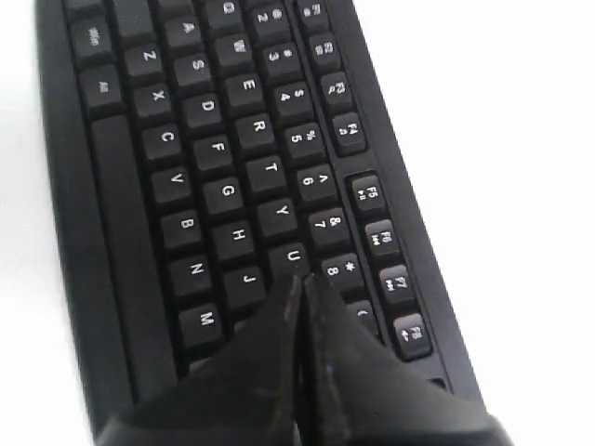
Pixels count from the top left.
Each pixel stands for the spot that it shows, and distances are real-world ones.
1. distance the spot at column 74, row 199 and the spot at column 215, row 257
6.4cm.
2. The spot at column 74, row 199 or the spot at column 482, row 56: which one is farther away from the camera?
The spot at column 482, row 56.
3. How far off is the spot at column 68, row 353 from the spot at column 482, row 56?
22.7cm.
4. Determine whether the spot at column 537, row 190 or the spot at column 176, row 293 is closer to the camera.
The spot at column 176, row 293.
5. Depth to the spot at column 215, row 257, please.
17.9cm.
